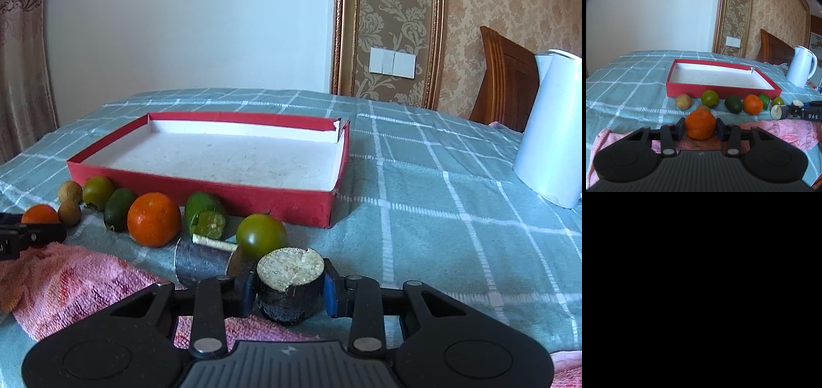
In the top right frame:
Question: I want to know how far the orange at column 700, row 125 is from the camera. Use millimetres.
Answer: 123 millimetres.

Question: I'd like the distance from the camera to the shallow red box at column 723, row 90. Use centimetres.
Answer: 22.6 centimetres.

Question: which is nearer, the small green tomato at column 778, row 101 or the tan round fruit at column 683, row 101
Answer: The tan round fruit.

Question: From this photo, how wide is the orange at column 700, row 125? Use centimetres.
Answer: 4.0 centimetres.

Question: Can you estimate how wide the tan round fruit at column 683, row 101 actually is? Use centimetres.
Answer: 3.0 centimetres.

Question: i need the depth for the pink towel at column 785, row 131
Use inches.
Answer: 5.8 inches.

